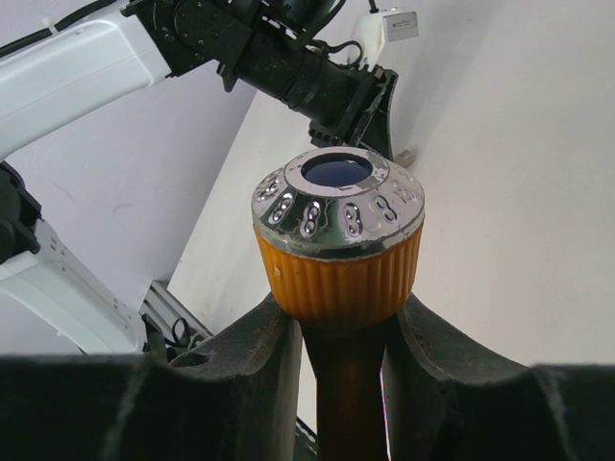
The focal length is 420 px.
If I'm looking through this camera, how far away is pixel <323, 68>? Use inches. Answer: 15.1 in.
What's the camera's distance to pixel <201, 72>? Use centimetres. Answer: Depth: 82.8 cm.
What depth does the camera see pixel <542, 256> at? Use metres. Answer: Roughly 0.337 m.
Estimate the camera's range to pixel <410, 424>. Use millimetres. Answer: Around 69 mm.
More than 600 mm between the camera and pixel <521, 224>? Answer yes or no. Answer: No
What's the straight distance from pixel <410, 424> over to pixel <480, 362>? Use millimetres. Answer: Estimated: 16 mm.
